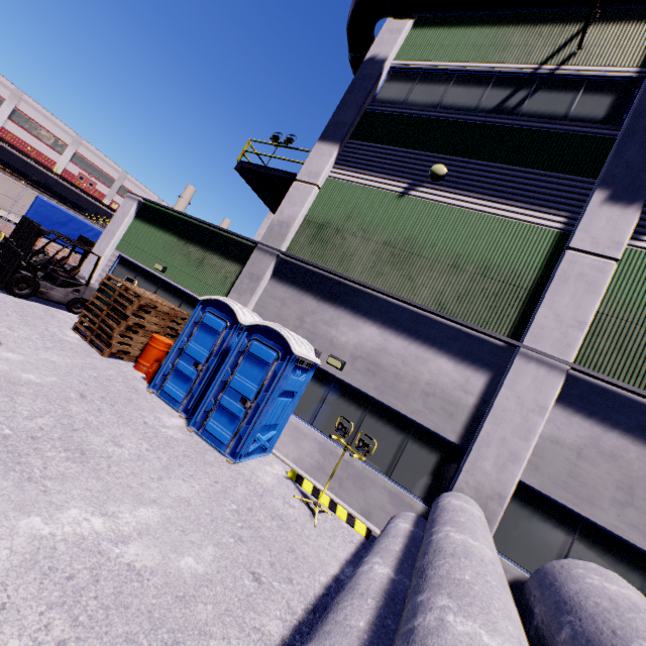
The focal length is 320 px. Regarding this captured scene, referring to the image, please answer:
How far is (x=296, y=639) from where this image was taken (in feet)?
11.6

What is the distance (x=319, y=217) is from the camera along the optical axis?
1028 cm

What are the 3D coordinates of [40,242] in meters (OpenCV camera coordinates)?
(-20.92, -5.95, 23.95)

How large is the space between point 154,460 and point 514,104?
12.3m

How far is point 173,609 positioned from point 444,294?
761 cm

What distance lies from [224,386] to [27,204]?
107 ft

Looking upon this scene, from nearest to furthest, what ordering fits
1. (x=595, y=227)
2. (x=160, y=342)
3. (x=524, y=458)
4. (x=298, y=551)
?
(x=298, y=551) < (x=524, y=458) < (x=595, y=227) < (x=160, y=342)

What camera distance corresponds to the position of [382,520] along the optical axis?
7230mm

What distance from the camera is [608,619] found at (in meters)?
4.02

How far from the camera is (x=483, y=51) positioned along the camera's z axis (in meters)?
9.80

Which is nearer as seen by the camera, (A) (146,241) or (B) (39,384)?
(B) (39,384)

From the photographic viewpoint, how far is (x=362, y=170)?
10195mm

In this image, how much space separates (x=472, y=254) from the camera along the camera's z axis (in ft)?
26.8

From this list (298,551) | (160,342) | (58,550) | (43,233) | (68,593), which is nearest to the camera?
(68,593)

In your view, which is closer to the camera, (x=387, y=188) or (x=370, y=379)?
(x=370, y=379)

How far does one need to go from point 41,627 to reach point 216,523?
7.70 ft

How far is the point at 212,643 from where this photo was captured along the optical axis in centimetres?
304

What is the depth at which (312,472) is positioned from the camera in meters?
8.09

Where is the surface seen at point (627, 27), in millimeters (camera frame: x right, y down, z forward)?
(7920, -7684, 8406)

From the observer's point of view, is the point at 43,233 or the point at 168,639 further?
the point at 43,233

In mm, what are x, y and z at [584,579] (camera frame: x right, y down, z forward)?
(4048, 3970, 4992)

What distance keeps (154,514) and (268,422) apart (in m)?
3.24

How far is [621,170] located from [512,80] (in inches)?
169
